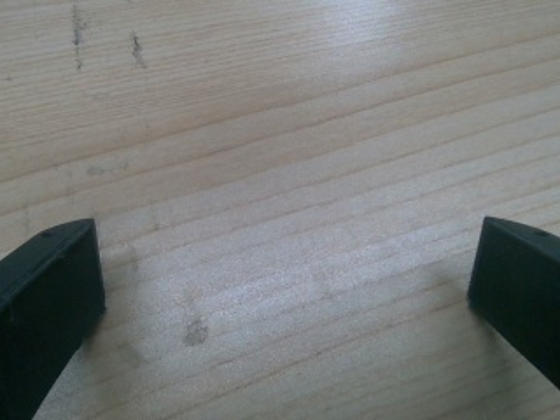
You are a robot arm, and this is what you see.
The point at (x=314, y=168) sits 0.12 meters from the camera.
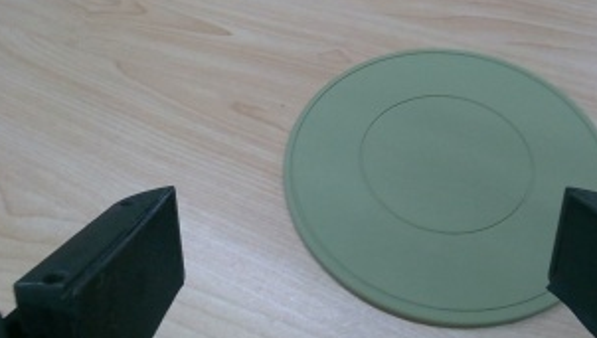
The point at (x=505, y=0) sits 0.27 meters from the camera.
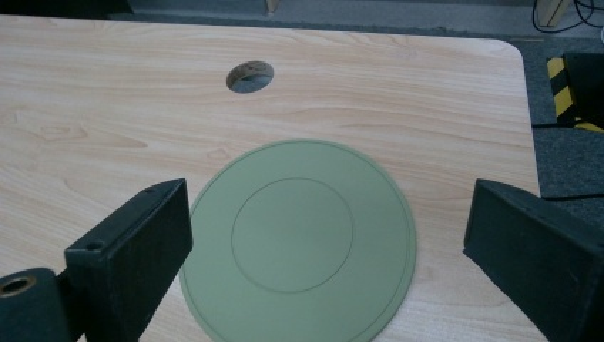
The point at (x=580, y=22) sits 1.15 meters from the camera.
